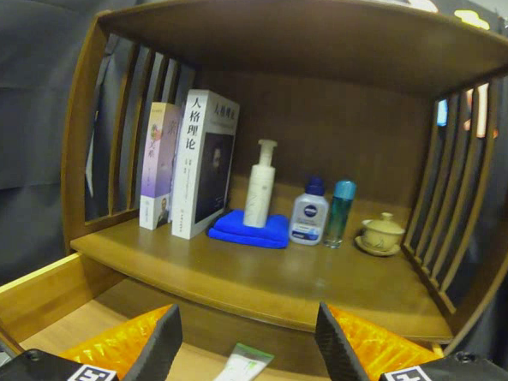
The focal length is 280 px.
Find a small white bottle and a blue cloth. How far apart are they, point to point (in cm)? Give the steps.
Small white bottle: at (308, 210), depth ~ 46.8 cm
Blue cloth: at (229, 229), depth ~ 45.4 cm
Gap across the image ~ 13.7 cm
Depth gap = 46.8 - 45.4 = 1.4 cm
Straight-line distance = sqrt(gap across the image**2 + depth gap**2) = sqrt(13.7**2 + 1.4**2) = 13.8 cm
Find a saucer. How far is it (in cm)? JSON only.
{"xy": [377, 253], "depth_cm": 46.0}
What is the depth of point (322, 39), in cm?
31.9
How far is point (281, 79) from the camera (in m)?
0.54
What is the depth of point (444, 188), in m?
0.39
